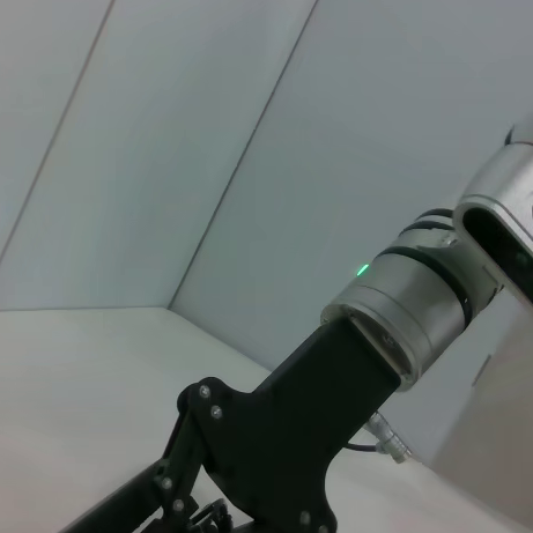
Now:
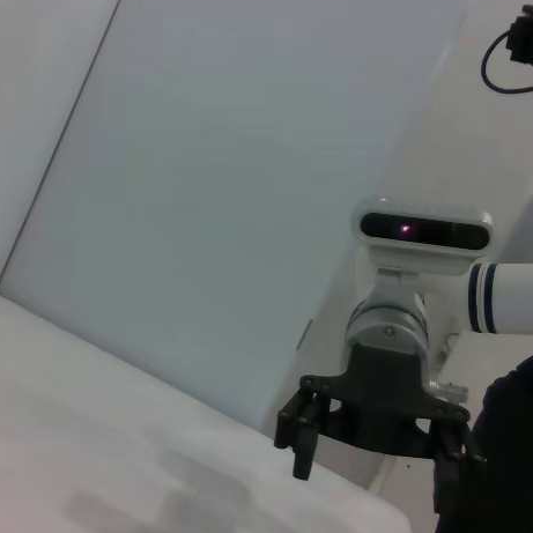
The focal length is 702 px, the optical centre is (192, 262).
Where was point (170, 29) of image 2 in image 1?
[350, 59]
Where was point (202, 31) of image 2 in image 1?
[383, 61]
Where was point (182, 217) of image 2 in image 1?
[353, 244]
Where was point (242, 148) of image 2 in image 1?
[420, 176]
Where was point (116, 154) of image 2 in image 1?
[290, 180]
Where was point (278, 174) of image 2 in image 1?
[458, 202]
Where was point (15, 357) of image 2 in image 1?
[189, 369]
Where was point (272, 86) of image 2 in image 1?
[455, 113]
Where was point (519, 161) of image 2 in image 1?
out of view
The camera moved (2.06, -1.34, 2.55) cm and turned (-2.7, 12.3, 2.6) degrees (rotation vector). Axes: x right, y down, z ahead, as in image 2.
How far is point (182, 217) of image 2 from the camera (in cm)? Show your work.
Match in image 1: (353, 244)
Lens distortion: small
Corrected for the turn = (353, 244) rotated by (2.7, -12.3, -2.6) degrees = (198, 208)
Disparity in x = 198 − 182 = 16 px
Pixels from centre = 198 − 192 = 6 px
Depth = (focal length × move right − pixels from centre × move ahead) / disparity = (702 × 2.06 − 6 × 2.55) / 16 = (1446.12 − 15.3) / 16 = 1430.82 / 16 = 89.4 cm
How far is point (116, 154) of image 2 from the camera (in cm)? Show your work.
Match in image 1: (290, 180)
Lens distortion: small
Corrected for the turn = (290, 180) rotated by (2.7, -12.3, -2.6) degrees = (134, 146)
Disparity in x = 134 − 116 = 18 px
Pixels from centre = 134 − 192 = -58 px
Depth = (focal length × move right − pixels from centre × move ahead) / disparity = (702 × 2.06 − (-58) × 2.55) / 18 = (1446.12 − (-147.9)) / 18 = 1594.02 / 18 = 88.6 cm
